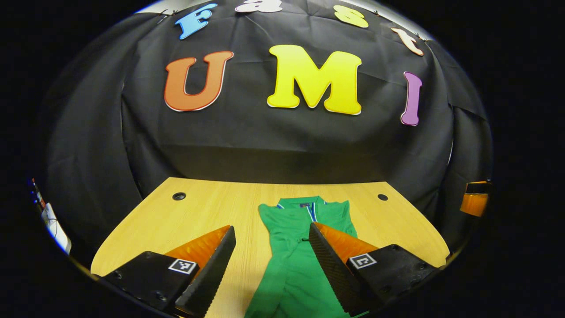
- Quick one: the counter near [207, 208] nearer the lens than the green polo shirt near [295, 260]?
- no
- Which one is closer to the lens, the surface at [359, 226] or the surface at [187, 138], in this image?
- The surface at [359, 226] is the nearer one.
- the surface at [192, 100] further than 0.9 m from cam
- no
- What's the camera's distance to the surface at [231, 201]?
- 0.427 m.
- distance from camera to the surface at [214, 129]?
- It's 0.438 m away.
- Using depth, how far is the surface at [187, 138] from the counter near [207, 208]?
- ~0.301 m
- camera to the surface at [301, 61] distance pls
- Close to 0.348 m.
